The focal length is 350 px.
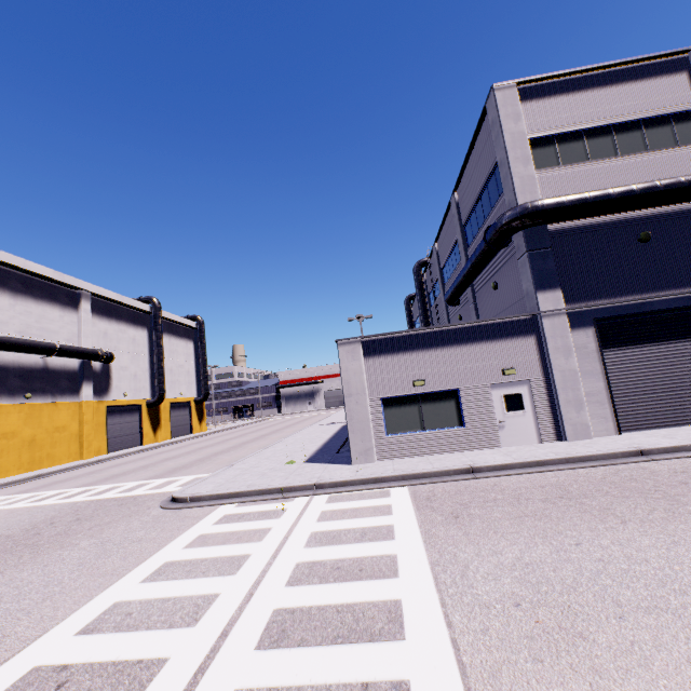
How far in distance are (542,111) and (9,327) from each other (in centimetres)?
3546

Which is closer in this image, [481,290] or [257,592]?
[257,592]

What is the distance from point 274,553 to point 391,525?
100 inches

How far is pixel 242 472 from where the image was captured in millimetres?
14711

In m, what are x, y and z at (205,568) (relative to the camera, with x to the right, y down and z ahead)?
(-2.70, 4.31, 6.68)

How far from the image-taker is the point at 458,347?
1377cm

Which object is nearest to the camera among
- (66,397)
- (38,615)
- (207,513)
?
(38,615)

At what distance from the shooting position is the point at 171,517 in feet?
33.9

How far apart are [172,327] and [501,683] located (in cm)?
4908

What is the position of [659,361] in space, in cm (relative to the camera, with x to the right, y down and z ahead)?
(1202, 60, 1324)

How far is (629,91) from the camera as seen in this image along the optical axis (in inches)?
568

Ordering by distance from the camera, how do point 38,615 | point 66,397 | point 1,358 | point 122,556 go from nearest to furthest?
point 38,615, point 122,556, point 1,358, point 66,397

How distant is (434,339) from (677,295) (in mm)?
9284

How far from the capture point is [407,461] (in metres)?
12.8

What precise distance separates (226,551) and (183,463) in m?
16.3

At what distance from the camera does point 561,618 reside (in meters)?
4.17

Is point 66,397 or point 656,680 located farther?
point 66,397

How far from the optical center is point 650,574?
15.7 ft

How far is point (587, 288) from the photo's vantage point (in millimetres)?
13562

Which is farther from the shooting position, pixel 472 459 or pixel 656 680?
pixel 472 459

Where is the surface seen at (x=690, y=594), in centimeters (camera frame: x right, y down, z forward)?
(430, 310, 430)

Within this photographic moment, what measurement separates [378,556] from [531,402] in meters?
9.73

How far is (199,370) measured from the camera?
165ft
